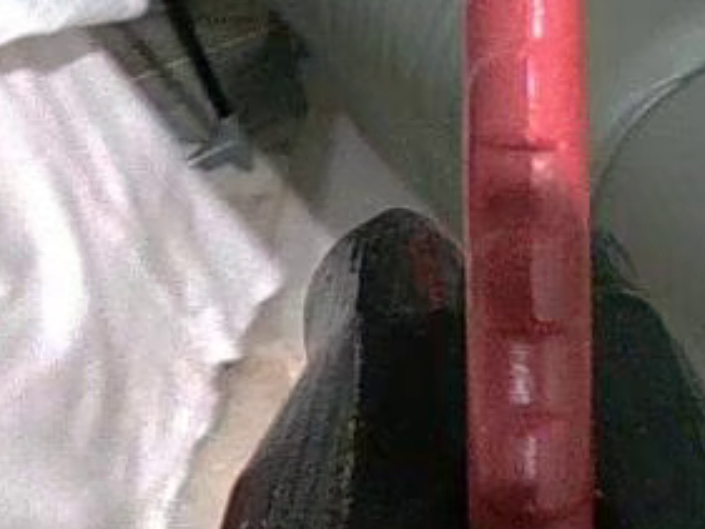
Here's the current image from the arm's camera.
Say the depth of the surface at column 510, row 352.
Estimated at 61 mm.
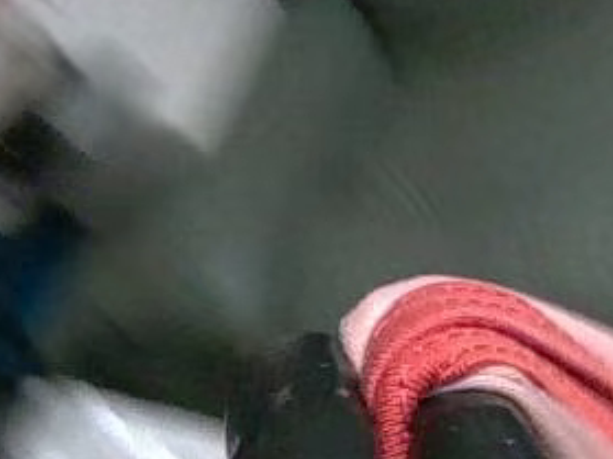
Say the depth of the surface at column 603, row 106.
Estimated at 958 mm.
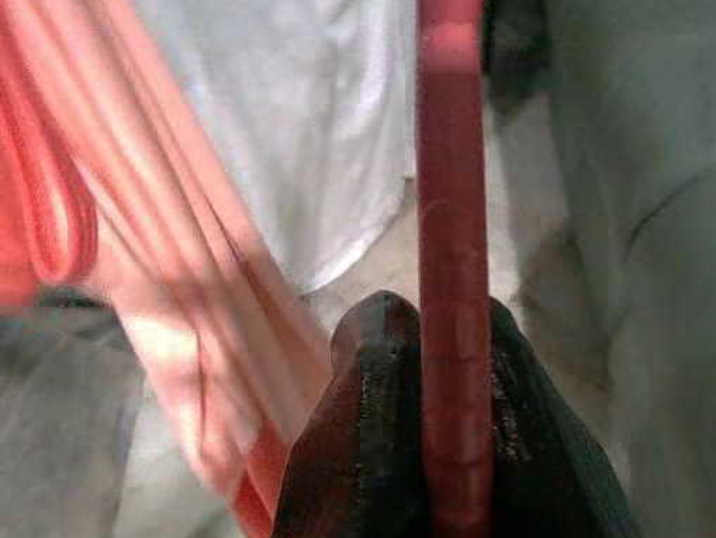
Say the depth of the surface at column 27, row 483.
Estimated at 746 mm.
